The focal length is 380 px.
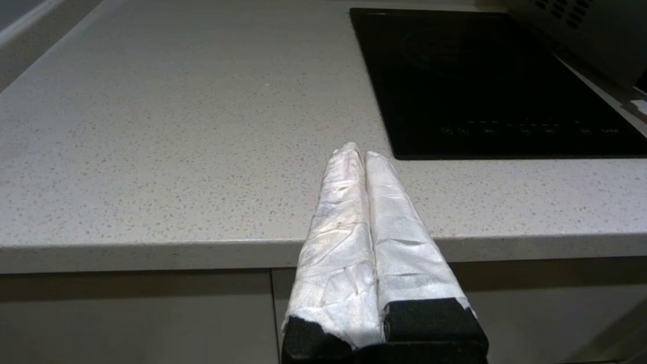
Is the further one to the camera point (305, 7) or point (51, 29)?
point (305, 7)

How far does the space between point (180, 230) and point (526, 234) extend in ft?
0.988

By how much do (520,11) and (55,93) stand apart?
747 mm

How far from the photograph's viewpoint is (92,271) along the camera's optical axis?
0.339 meters

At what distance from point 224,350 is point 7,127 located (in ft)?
1.140

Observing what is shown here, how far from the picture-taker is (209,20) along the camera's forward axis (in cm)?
63.4

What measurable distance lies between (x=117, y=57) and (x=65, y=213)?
294 mm

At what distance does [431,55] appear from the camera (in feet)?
1.872

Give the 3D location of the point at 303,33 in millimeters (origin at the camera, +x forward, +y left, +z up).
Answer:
(617, 33, 244)

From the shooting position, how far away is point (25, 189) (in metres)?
0.343

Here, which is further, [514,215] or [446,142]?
[446,142]

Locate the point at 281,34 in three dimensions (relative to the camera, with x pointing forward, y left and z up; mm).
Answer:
(612, 68, 241)

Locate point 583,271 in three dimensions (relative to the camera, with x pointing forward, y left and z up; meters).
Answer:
(0.391, -0.273, -0.094)

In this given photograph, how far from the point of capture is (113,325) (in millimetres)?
401

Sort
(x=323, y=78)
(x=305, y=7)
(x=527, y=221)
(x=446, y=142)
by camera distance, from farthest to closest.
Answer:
(x=305, y=7)
(x=323, y=78)
(x=446, y=142)
(x=527, y=221)

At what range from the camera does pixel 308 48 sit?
1.897 feet

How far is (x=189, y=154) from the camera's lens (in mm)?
387

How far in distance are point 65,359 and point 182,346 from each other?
0.142 m

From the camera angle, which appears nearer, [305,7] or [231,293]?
[231,293]

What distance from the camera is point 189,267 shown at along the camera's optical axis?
32.7 cm

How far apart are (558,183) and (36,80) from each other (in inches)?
24.68

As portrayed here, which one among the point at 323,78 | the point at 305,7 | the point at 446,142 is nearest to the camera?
the point at 446,142

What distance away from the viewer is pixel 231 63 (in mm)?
528
